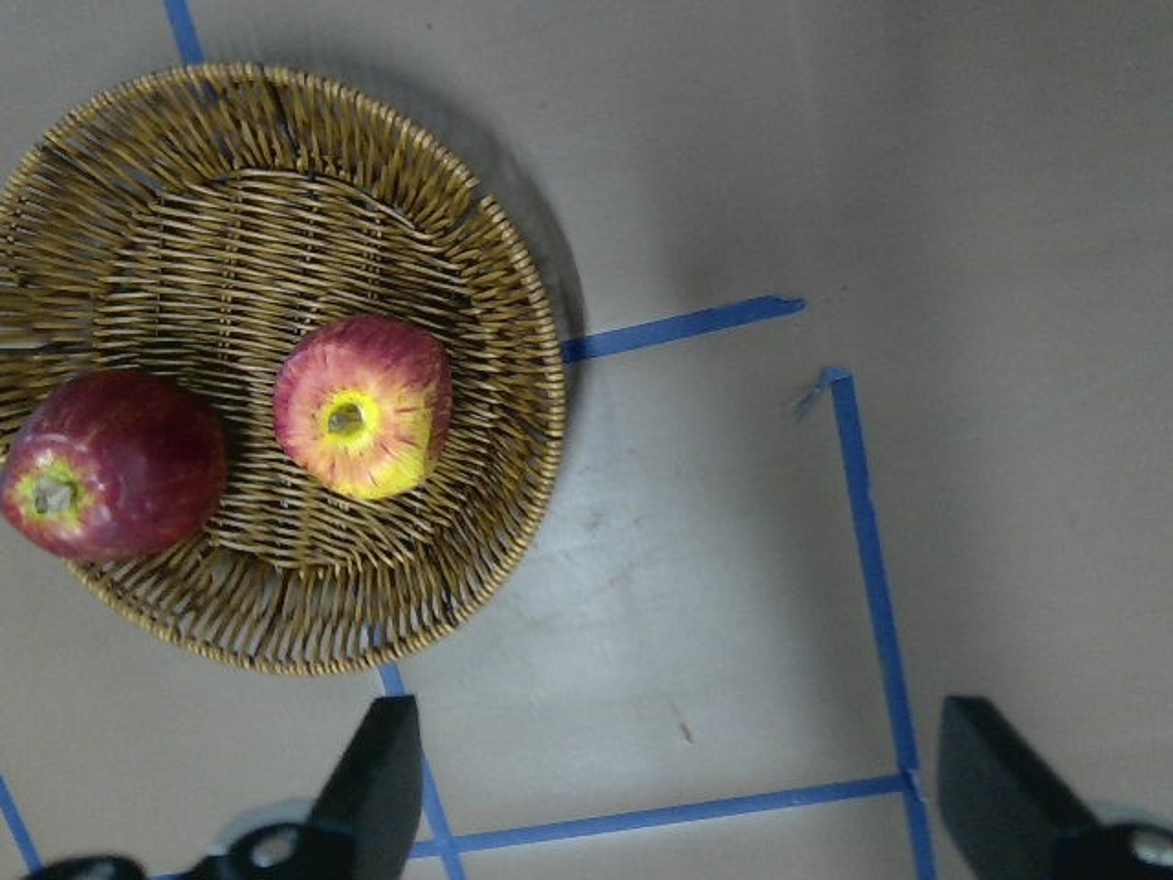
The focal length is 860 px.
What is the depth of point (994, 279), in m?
0.351
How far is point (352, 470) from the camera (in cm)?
32.2
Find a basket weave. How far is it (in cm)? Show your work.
Position in the image: (213, 211)
Opposite edges: (282, 68), (282, 671)
Span in pixels = 671 − 68 = 603 px
Physical span ≈ 25.4 cm
Depth = focal length × physical span ÷ span in pixels = 860 × 25.4 ÷ 603 = 36.2 cm
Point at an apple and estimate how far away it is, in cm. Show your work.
Position in the image: (116, 468)
Opposite edges: (86, 560), (148, 374)
Span in pixels = √((148 − 86)² + (560 − 374)²) = 196 px
Physical span ≈ 7.8 cm
Depth = focal length × physical span ÷ span in pixels = 860 × 7.8 ÷ 196 = 34.2 cm
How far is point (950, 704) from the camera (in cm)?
13.4
